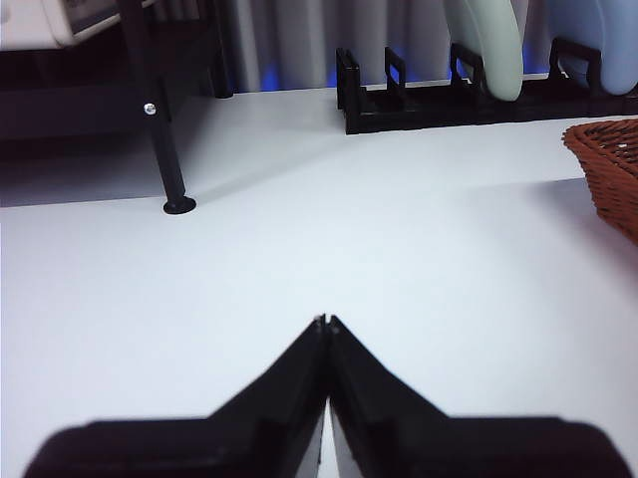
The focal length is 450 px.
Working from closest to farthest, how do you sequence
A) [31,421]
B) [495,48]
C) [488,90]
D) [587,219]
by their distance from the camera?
[31,421] < [587,219] < [495,48] < [488,90]

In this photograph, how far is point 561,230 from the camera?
358mm

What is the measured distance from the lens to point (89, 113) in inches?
14.08

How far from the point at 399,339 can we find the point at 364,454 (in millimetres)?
201

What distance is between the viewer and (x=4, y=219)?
408 millimetres

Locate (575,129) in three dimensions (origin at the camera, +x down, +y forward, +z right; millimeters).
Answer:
(-88, 365, 200)

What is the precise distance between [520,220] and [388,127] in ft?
0.766

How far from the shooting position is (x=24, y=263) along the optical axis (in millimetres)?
350

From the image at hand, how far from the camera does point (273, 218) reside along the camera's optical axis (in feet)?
1.291

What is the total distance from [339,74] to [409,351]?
1.361ft

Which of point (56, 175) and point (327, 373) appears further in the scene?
point (56, 175)

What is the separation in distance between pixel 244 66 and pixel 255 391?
70.3 centimetres

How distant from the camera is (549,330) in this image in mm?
272

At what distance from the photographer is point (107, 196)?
0.439 meters

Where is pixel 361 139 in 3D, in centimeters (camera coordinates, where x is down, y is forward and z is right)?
(-11.9, 53.8, 4.1)

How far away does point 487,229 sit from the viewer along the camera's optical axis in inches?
14.33

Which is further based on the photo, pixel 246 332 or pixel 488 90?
pixel 488 90

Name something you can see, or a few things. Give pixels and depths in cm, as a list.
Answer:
- basket (608, 164): 32.0 cm
